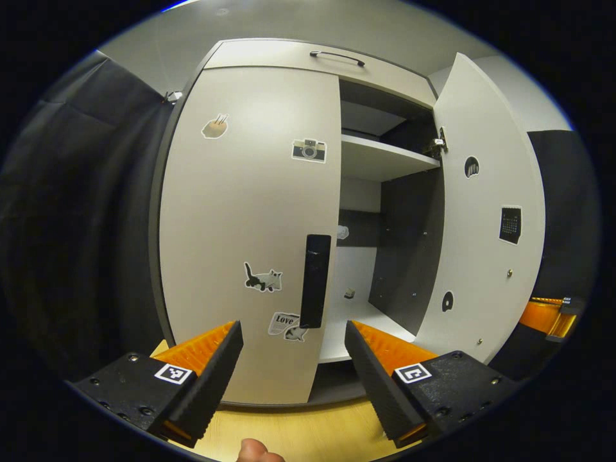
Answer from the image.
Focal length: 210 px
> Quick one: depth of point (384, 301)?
Estimated at 532 mm.
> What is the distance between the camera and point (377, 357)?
It's roughly 89 mm from the lens.
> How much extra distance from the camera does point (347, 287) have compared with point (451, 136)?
Looks like 297 mm.
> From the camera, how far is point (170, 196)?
I'd estimate 232 mm.
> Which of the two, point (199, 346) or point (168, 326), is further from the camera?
Point (168, 326), I'd say.
